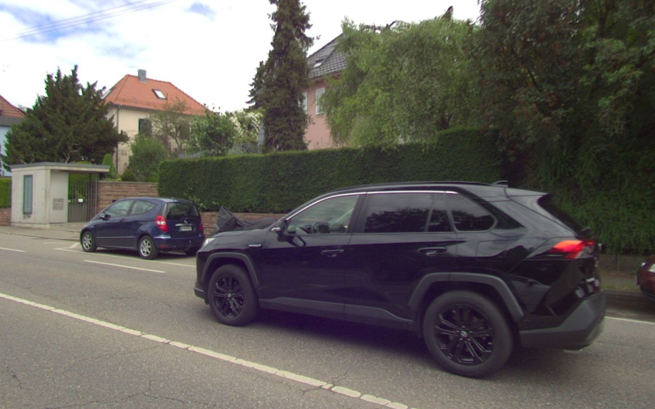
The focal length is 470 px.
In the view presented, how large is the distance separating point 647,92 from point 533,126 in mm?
1949

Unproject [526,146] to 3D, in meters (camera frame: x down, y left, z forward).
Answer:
(-1.33, -4.58, 11.43)

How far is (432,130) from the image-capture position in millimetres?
11978

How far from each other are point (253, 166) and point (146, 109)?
2547 centimetres

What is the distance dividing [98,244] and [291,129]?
7924mm

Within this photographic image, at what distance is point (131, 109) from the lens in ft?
115

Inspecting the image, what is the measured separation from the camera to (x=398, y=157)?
1205 centimetres

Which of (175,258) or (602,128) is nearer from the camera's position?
(602,128)

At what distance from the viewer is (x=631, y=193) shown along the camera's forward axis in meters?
9.74

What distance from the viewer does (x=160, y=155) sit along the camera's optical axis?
2474cm

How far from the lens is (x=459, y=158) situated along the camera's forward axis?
37.0 feet

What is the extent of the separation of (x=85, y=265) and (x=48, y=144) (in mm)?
21793

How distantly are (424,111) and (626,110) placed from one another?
13.5 ft

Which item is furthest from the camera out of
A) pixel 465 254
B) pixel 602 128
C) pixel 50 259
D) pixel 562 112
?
pixel 50 259

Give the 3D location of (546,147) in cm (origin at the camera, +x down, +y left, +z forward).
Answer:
(-117, -456, 1036)

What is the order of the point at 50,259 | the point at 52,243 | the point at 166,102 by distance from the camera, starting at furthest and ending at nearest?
the point at 166,102 → the point at 52,243 → the point at 50,259

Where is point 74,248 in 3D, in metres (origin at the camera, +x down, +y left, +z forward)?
(1.38, 8.13, 14.40)

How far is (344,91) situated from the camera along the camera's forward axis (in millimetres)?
15685

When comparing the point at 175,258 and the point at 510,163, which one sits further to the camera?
the point at 175,258

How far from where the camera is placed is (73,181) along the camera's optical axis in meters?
25.5

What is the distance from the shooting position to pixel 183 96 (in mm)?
41418

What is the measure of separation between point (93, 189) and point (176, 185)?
31.2 feet

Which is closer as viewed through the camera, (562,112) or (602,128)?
(562,112)
